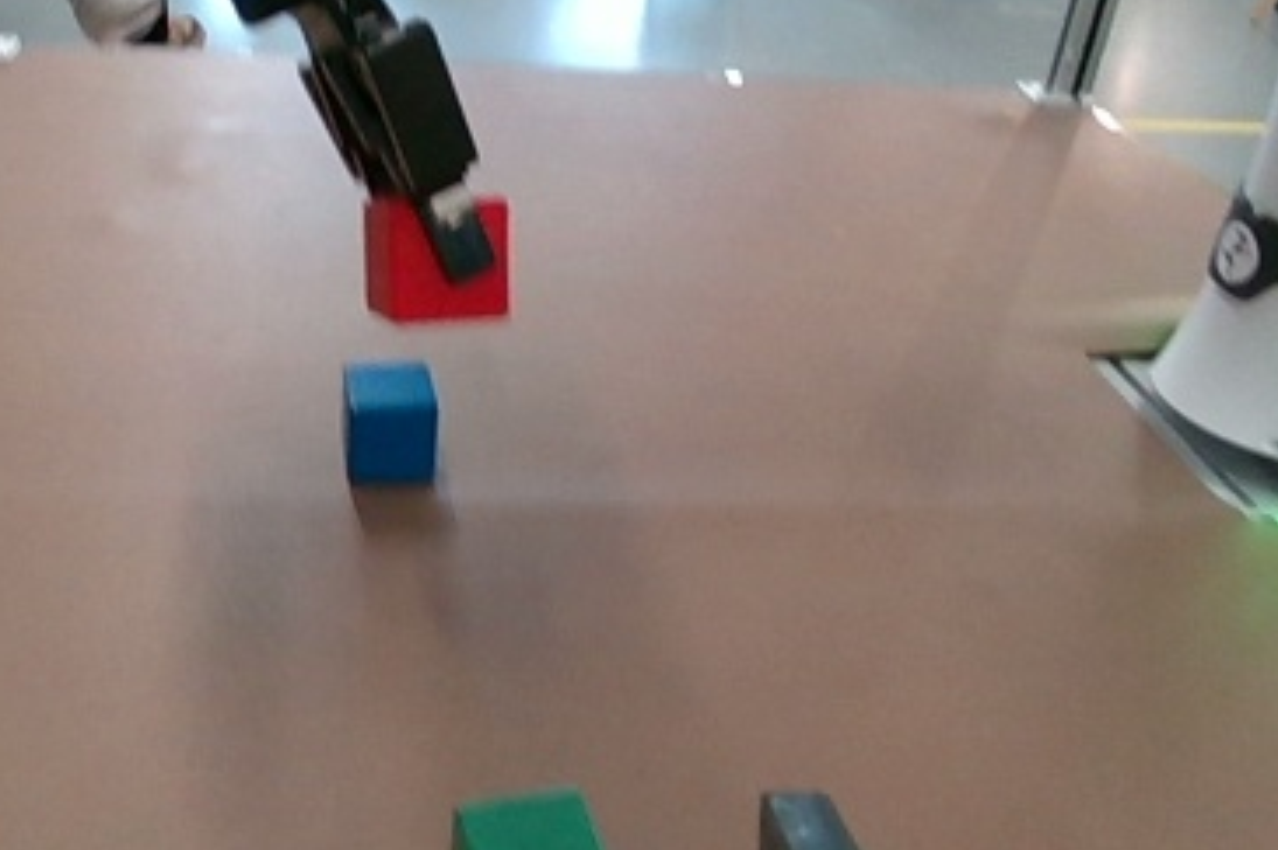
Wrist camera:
**Does a 0.1 m opening suffice to grasp the blue block at (386, 393) across its width? Reply YES or NO.**
YES

**Which one's nearer, the blue block at (386, 393) or the red block at (411, 288)? Answer in a sentence.**
The nearer to the camera, of the blue block at (386, 393) and the red block at (411, 288), is the red block.

**The blue block at (386, 393) is how far from the red block at (411, 288) in meters? Answer in a sentence.**
The estimated distance from the blue block at (386, 393) to the red block at (411, 288) is 0.159 m.

